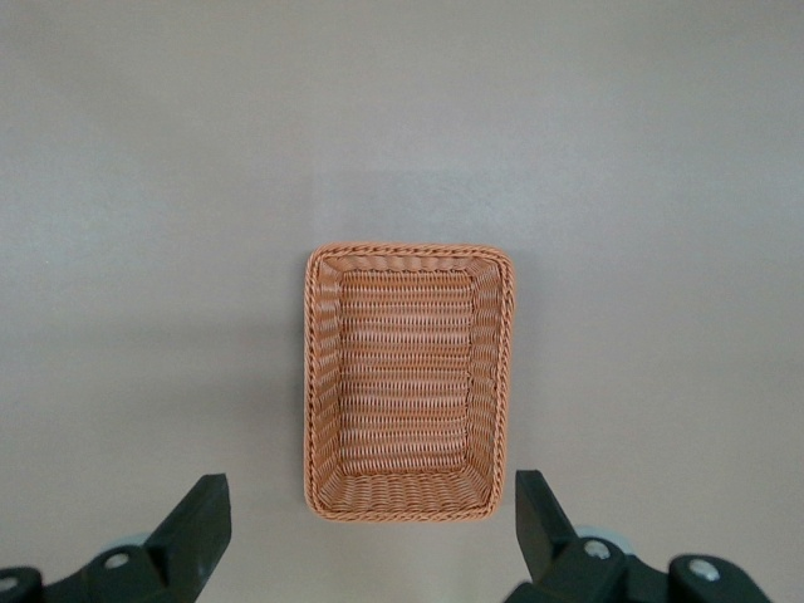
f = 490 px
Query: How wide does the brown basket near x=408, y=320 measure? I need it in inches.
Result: 9.4 in
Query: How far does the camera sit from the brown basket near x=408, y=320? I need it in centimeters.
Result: 62.4 cm
